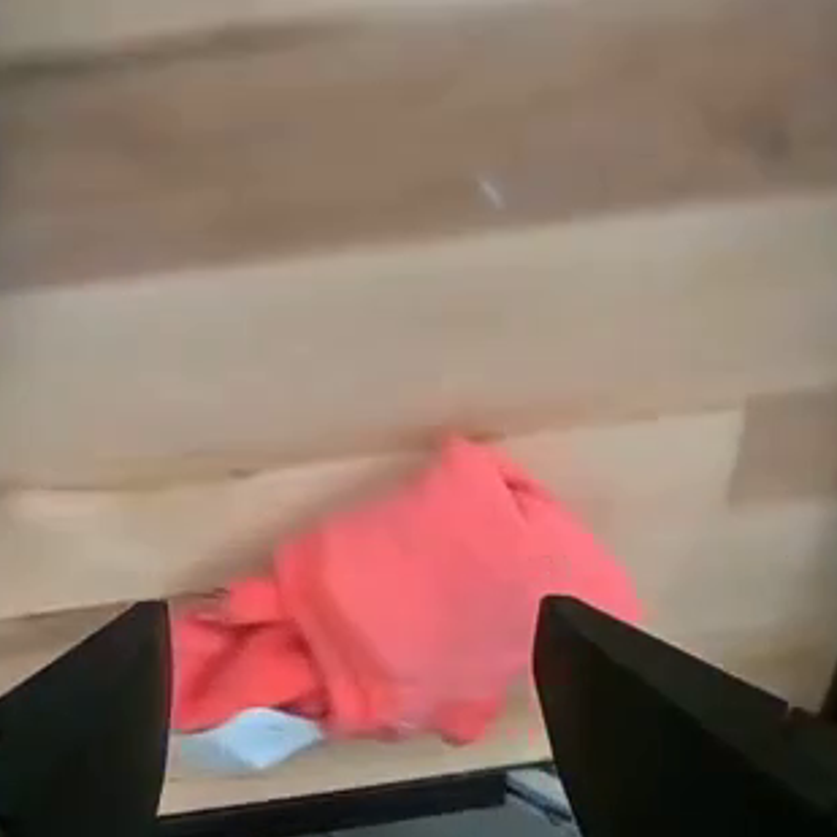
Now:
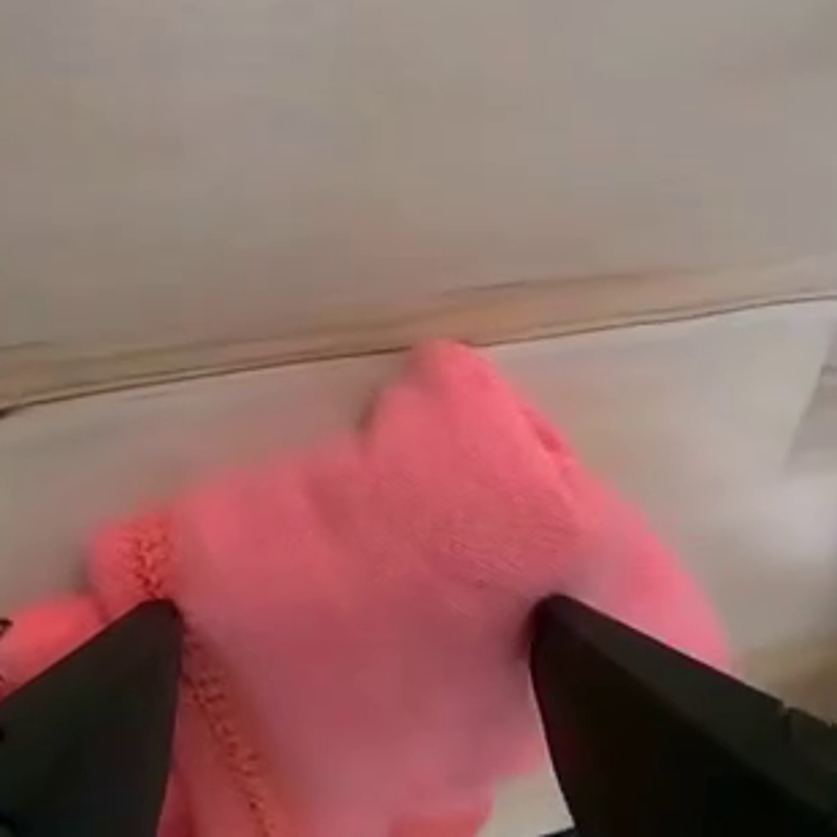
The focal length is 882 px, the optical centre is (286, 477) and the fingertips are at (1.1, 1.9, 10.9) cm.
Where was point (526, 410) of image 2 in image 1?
[514, 478]
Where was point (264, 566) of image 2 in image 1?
[363, 565]
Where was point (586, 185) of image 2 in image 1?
[550, 356]
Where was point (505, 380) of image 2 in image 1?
[499, 461]
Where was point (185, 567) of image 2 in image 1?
[322, 563]
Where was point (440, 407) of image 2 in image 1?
[454, 477]
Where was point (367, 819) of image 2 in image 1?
[424, 700]
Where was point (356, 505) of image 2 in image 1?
[417, 525]
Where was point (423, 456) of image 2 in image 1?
[447, 507]
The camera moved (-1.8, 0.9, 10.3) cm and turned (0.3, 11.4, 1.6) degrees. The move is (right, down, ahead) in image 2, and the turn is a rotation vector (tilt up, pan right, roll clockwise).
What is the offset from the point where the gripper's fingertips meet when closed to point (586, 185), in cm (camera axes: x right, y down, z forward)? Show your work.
Match in image 1: (550, 356)
Lens distortion: small
With the camera's turn undone = (550, 356) rotated by (-0.3, -11.4, -1.6) degrees = (364, 361)
Disparity in x = 364 - 586 = -222 px
Pixels from centre = 364 - 286 = 78 px
Depth = (focal length * move right - pixels from centre * move ahead) / disparity = (882 * (-1.8) - 78 * 10.3) / (-222) = (-1587.6 - 803.4) / (-222) = -2391 / (-222) = 10.8 cm
Right of the camera = (x - centre x) * depth / focal length = (586 - 286) * 10.8 / 882 = 3.7 cm
Down from the camera = (y - centre y) * depth / focal length = (185 - 477) * 10.8 / 882 = -3.6 cm
Offset = (right, down, depth) - fingertips = (3.7, -3.6, 10.8) - (1.1, 1.9, 10.9) = (2.6, -5.5, -0.1) cm
Would closing now pinch that exact spot? no
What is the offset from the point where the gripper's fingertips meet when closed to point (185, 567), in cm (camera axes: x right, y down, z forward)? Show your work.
Match in image 1: (322, 563)
Lens distortion: small, but the parallax is too slight for a reliable depth
Depth by eye: about 11.3 cm
Right of the camera = (x - centre x) * depth / focal length = (185 - 286) * 11.3 / 882 = -1.3 cm
Down from the camera = (y - centre y) * depth / focal length = (567 - 477) * 11.3 / 882 = 1.2 cm
Offset = (right, down, depth) - fingertips = (-1.3, 1.2, 11.3) - (1.1, 1.9, 10.9) = (-2.4, -0.7, 0.4) cm
Would closing now pinch that exact spot? maybe
